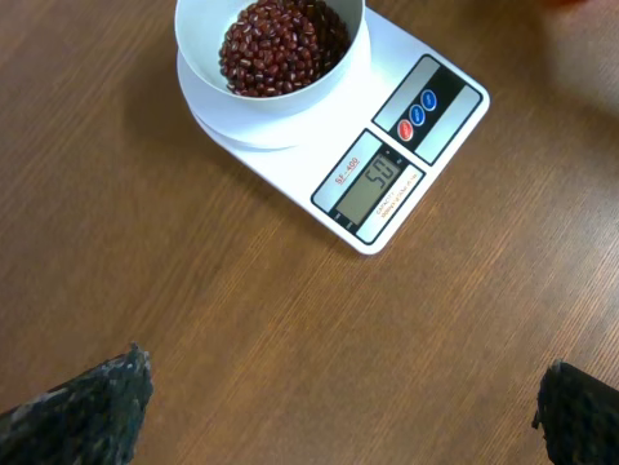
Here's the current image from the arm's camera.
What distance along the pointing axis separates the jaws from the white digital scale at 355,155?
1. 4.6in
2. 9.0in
2.
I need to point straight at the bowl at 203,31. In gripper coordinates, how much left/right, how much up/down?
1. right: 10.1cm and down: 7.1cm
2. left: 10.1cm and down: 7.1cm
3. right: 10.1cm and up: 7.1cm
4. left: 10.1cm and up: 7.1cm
4.
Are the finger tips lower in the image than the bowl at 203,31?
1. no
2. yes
2.
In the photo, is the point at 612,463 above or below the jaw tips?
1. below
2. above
1.
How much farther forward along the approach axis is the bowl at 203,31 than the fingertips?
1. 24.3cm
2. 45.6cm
1.
